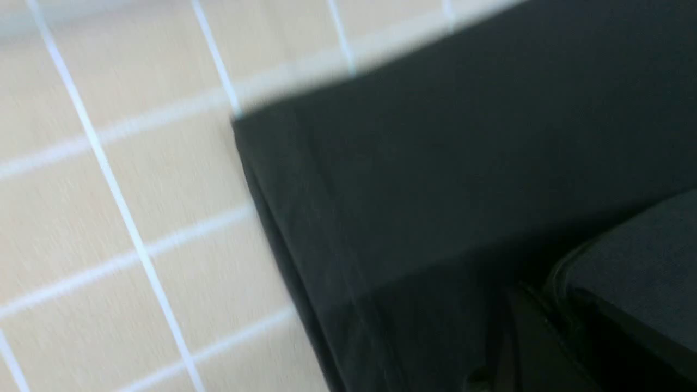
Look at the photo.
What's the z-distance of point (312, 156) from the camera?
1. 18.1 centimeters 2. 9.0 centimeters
1. 18.1 centimeters
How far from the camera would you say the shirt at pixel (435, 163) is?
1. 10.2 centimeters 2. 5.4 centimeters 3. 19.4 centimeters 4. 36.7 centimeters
3. 19.4 centimeters
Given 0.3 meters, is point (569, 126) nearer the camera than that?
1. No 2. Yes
2. Yes
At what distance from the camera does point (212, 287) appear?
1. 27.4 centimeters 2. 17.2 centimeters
2. 17.2 centimeters
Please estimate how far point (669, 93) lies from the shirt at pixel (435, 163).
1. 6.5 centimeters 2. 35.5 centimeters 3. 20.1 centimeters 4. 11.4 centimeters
4. 11.4 centimeters
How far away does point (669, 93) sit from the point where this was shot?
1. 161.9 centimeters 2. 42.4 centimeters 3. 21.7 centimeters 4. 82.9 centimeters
3. 21.7 centimeters
